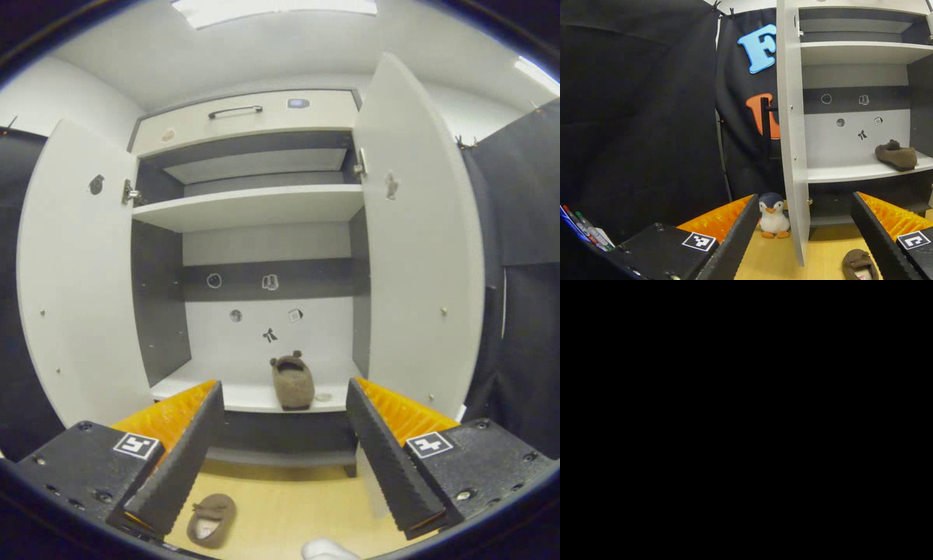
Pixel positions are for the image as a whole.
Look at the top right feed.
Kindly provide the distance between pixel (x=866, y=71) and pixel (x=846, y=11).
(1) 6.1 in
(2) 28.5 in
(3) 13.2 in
(3) 13.2 in
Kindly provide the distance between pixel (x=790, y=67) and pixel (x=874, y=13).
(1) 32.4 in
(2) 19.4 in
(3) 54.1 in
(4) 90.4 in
(2) 19.4 in
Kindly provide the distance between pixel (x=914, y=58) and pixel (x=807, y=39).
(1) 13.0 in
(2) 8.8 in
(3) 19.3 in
(3) 19.3 in
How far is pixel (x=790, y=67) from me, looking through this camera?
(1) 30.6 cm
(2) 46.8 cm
(1) 30.6 cm
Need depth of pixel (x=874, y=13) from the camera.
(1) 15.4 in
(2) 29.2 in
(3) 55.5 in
(1) 15.4 in
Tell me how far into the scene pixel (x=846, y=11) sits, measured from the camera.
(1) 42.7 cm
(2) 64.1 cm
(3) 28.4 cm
(1) 42.7 cm
